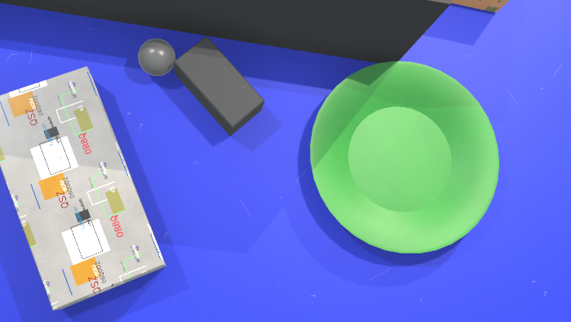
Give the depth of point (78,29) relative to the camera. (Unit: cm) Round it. 51 centimeters
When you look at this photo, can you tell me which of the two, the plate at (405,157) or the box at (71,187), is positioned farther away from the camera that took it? The plate
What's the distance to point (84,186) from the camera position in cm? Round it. 45 centimeters
